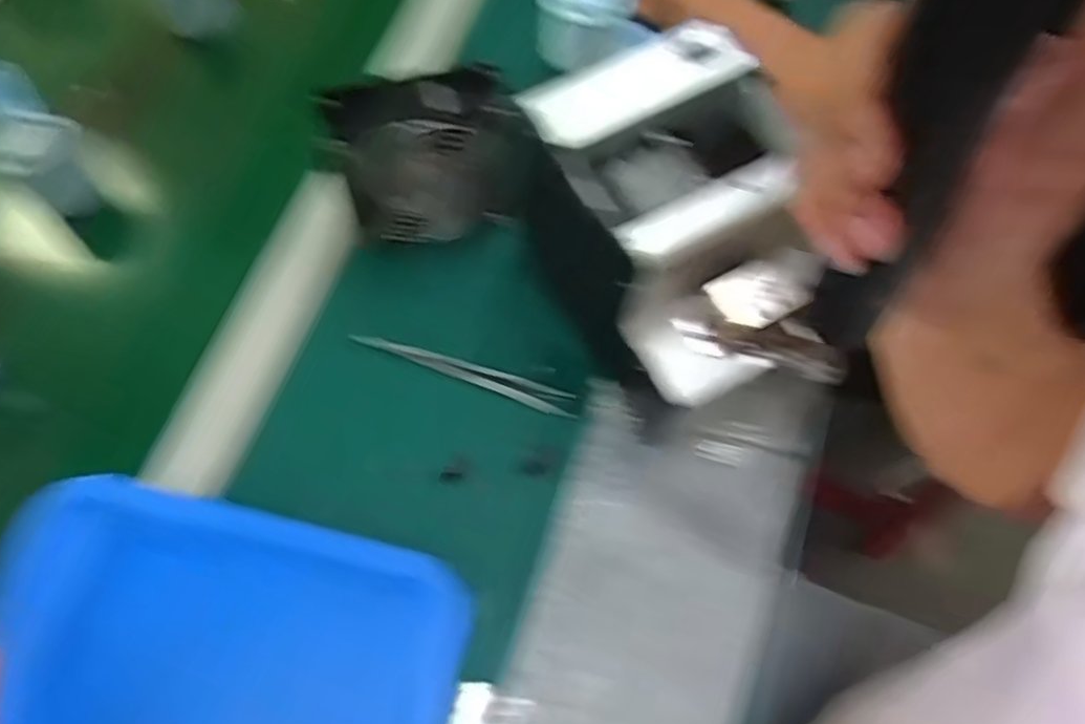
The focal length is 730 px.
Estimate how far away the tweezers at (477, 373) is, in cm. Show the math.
Opposite edges: (352, 334), (577, 409)
Real size across the view ~ 16.0 cm
Apparent size = sqrt((577 - 352)**2 + (409 - 334)**2) = 237 px
Distance = focal length * real size / apparent size = 730 * 16.0 / 237 = 49.3 cm
